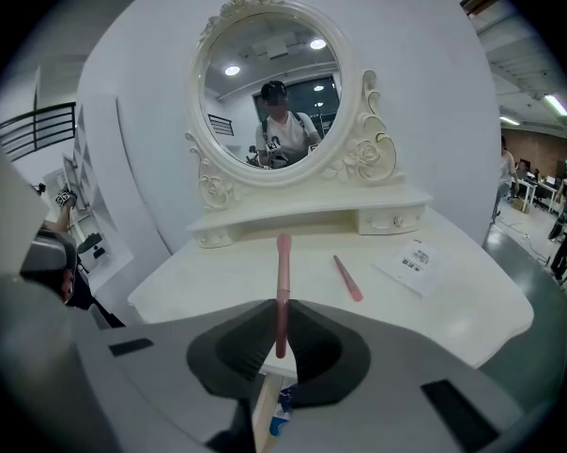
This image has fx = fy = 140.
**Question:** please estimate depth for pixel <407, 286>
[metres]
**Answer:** 0.173 m.

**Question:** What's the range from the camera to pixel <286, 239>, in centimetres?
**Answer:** 15.0 cm.

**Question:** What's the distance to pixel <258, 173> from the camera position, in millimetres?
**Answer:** 430 mm.

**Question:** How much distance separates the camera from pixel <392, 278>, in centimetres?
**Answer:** 19.8 cm.

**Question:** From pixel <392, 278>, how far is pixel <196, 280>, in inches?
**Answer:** 17.2 in.

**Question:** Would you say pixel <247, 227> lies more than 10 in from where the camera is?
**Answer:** Yep.

